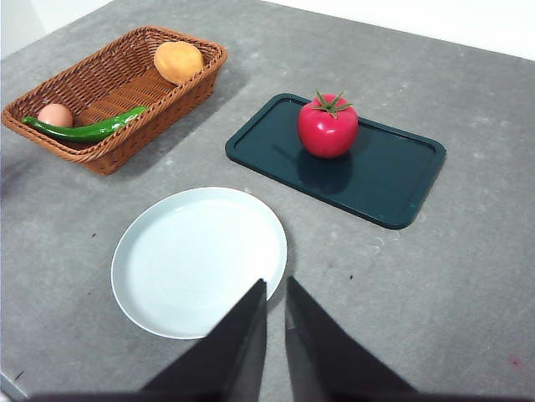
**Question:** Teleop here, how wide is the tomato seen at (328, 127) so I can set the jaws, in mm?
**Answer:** 75

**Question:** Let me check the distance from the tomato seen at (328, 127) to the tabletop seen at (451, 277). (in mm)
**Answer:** 214

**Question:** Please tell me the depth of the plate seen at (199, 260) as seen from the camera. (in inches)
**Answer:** 16

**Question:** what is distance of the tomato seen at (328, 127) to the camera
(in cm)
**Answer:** 46

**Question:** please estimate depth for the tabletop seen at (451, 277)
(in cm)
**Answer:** 39

